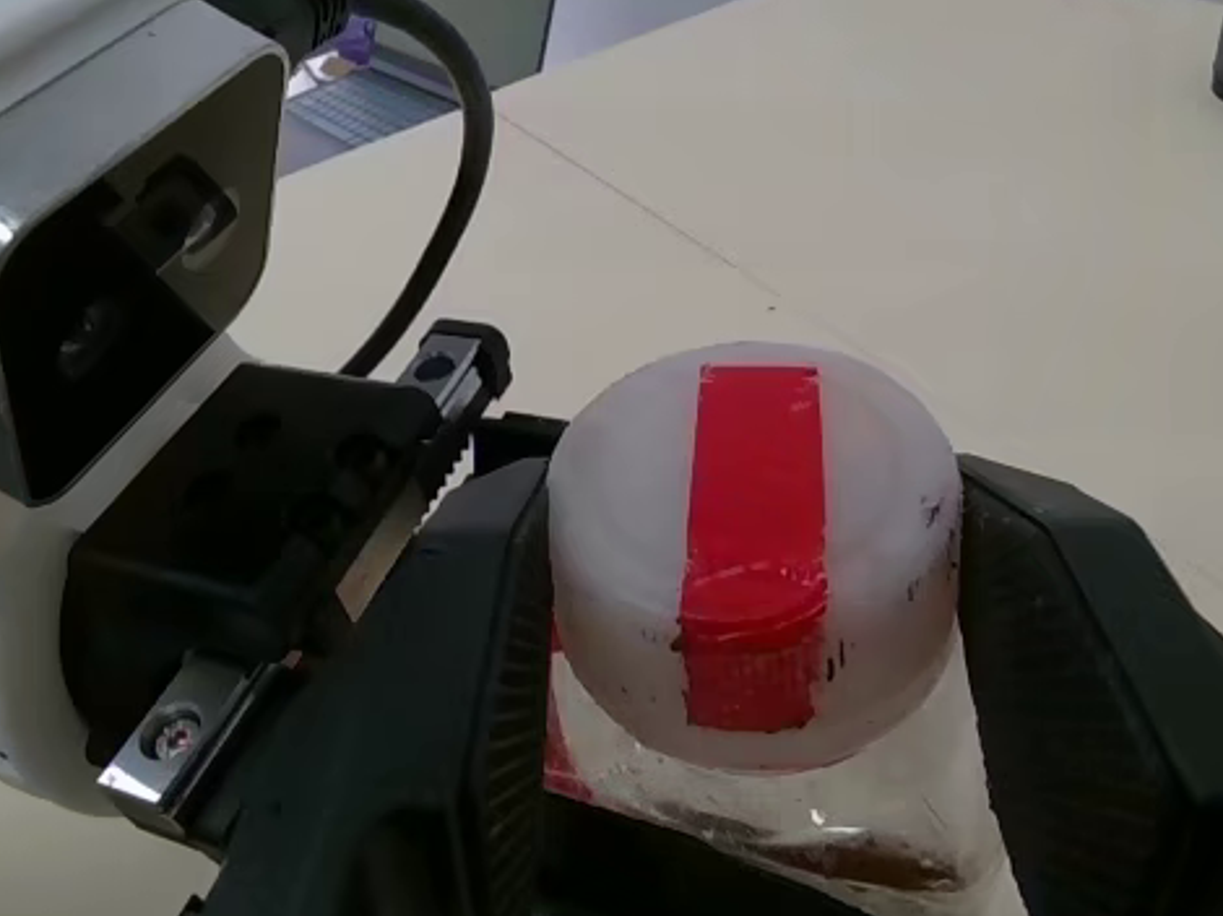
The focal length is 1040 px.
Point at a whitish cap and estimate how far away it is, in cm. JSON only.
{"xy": [753, 550], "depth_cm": 8.4}
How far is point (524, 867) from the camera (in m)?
0.071
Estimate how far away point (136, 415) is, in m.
0.123
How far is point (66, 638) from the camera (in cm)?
13.2
